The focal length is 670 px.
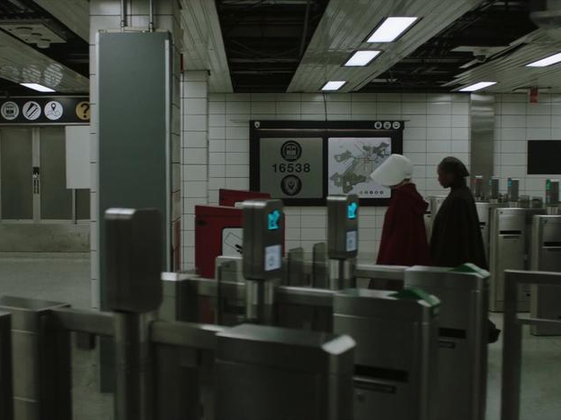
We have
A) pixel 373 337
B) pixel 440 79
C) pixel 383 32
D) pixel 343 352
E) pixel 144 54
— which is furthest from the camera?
pixel 440 79

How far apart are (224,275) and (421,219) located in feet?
6.94

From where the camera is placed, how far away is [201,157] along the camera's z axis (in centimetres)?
845

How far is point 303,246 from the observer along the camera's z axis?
34.4 ft

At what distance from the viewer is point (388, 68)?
8344 mm

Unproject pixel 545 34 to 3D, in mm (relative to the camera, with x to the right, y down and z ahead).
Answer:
(2369, -1578, 6175)

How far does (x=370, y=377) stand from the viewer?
2.45 meters

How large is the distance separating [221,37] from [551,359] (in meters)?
3.98

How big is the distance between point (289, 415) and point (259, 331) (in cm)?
17

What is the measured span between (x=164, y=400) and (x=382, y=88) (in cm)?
901

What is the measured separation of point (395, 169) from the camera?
15.2ft

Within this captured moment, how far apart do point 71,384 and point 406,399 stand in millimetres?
1197

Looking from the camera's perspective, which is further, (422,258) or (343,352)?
(422,258)

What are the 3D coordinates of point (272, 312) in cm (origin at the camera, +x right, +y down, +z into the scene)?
(-3, 32, 206)

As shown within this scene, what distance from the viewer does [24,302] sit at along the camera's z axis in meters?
1.82

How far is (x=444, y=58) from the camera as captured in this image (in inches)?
315

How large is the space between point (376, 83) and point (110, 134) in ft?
22.1

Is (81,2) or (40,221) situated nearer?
(81,2)

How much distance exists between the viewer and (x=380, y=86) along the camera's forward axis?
34.3 ft

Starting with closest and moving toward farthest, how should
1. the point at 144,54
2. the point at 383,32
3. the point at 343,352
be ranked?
1. the point at 343,352
2. the point at 144,54
3. the point at 383,32

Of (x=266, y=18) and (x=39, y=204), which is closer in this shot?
(x=266, y=18)

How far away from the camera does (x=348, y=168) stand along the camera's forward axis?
417 inches

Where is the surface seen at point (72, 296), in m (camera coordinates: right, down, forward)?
(-2.27, 0.95, 7.16)
